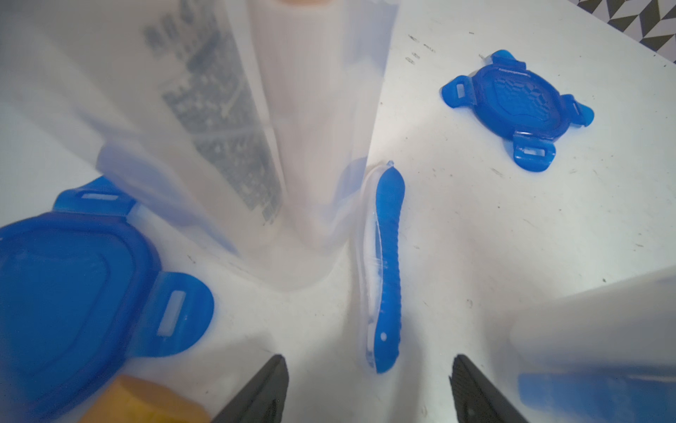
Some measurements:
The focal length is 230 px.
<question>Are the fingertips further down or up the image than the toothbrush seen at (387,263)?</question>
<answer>In the image, the fingertips appear further down.</answer>
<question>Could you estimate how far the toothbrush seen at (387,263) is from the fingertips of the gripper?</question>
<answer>That's about 4 cm.</answer>
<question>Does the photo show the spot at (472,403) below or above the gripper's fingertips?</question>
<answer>In the photo, the spot at (472,403) is below the gripper's fingertips.</answer>
